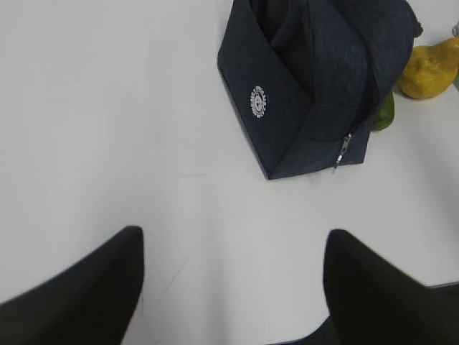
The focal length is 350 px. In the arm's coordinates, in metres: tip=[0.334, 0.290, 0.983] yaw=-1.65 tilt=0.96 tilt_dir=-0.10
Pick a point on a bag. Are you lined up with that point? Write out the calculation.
Bag: at (315, 80)
Where the gripper would land if it went straight down: (228, 314)
Gap right in the picture ≈ 0.044 m
Gap up in the picture ≈ 0.101 m
Picture right, in the arm's axes = (cos(yaw), sin(yaw)) = (cos(-1.65), sin(-1.65)) = (-0.079, -0.997)
Picture up, in the arm's axes = (-sin(yaw), cos(yaw)) = (0.997, -0.079)
Move = gap right * picture right + gap up * picture up = 0.044 * (-0.079, -0.997) + 0.101 * (0.997, -0.079) = (0.097, -0.052) m
Goal = tip + move = (0.334, 0.290) + (0.097, -0.052) = (0.431, 0.238) m
Length of the move = sqrt(0.097^2 + (-0.052)^2) = 0.110 m
Lined up (within 0.02 m)? 0.110 >= 0.02, so no
